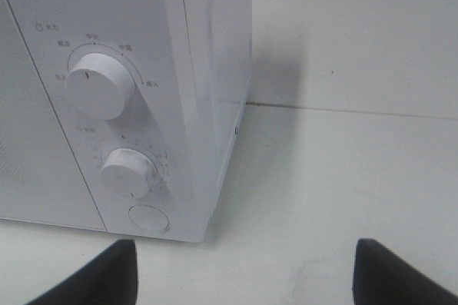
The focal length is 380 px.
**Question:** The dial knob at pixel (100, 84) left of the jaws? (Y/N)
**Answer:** Y.

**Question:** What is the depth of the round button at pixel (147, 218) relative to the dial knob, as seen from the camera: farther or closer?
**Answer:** Farther.

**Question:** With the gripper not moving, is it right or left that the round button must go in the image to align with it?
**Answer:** Right.

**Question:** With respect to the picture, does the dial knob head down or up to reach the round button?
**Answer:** Down.

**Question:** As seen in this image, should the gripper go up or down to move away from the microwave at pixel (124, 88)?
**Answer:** Down.

